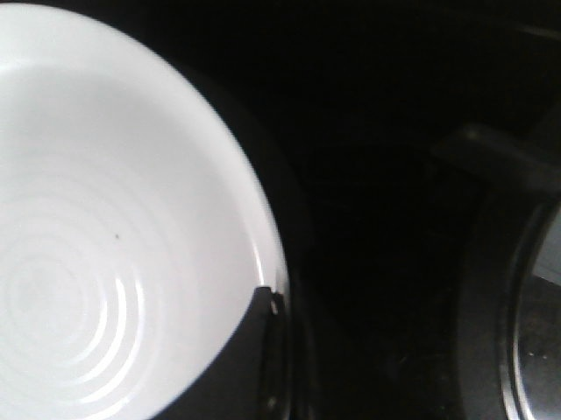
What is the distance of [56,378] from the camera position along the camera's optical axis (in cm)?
13.0

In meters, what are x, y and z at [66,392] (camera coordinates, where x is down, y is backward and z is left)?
(0.057, -0.129, 0.065)

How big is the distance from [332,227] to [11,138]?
99mm

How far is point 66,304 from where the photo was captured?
0.13 metres

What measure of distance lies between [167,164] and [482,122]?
0.286ft

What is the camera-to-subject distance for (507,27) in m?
0.11

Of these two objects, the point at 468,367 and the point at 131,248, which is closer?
the point at 468,367

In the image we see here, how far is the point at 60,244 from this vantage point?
13.1 centimetres

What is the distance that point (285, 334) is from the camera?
0.09 metres

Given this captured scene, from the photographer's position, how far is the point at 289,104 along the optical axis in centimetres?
12.9

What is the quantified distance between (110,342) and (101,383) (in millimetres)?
12

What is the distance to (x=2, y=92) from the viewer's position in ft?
0.41

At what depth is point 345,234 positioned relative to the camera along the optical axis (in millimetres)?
126

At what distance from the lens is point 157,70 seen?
0.379 feet

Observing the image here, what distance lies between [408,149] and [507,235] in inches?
1.36

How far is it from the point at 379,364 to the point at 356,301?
1.9cm

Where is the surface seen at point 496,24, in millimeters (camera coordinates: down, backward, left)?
(-47, -115, -56)

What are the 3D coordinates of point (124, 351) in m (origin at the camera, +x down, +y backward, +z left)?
(0.045, -0.128, 0.047)

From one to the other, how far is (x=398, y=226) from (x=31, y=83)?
0.370ft

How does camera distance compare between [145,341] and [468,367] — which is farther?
[145,341]
